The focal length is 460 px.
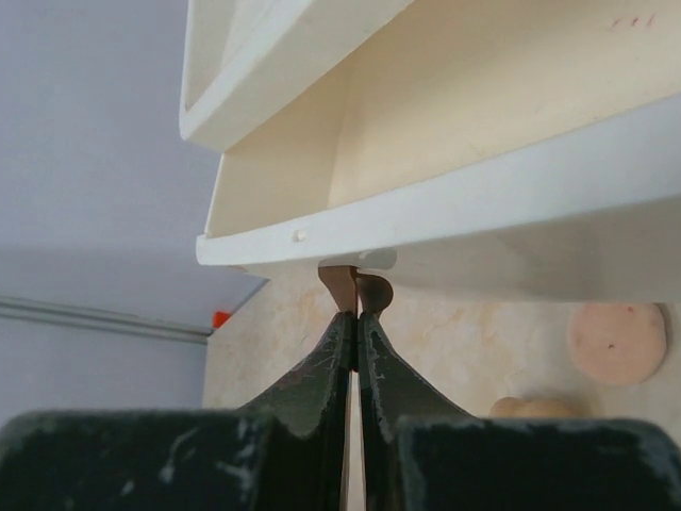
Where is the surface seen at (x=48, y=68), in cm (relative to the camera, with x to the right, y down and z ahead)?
(-28.1, -18.0, 45.8)

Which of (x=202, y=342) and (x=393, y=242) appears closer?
(x=393, y=242)

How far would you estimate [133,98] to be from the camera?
0.488m

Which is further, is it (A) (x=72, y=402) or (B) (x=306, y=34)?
(A) (x=72, y=402)

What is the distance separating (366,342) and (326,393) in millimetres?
31

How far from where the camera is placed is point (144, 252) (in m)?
0.751

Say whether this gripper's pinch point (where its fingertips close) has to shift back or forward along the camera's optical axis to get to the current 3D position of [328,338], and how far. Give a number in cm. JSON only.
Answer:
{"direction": "back", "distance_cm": 3.1}

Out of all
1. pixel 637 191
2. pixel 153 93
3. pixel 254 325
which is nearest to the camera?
pixel 637 191

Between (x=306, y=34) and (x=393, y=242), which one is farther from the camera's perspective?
(x=306, y=34)

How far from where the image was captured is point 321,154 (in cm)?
28.7

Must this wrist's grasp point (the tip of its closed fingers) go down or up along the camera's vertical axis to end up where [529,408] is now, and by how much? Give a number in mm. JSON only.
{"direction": "down", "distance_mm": 74}

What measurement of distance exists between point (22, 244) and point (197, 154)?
35.9cm

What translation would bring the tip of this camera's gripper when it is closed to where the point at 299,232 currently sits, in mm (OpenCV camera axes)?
(-18, -29, -3)

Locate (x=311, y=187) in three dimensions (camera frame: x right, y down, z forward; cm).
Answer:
(-1.8, -4.1, 28.4)

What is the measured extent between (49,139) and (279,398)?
1.893ft

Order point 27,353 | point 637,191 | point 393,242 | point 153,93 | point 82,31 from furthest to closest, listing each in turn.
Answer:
point 27,353 > point 153,93 > point 82,31 > point 393,242 > point 637,191

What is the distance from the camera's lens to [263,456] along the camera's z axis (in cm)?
3.2

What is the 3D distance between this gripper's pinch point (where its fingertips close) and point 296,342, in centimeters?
49.6

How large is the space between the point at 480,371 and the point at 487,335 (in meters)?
0.028

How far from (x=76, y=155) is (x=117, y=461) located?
2.031 feet

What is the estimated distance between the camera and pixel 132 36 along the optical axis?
1.408 feet

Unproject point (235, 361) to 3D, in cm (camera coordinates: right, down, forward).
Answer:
(-18.2, 18.5, 81.5)

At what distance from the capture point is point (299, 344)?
0.625 meters

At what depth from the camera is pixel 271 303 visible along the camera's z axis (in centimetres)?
73.7

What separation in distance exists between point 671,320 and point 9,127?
0.636 m

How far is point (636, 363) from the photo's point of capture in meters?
0.247

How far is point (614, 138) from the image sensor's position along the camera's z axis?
0.072 meters
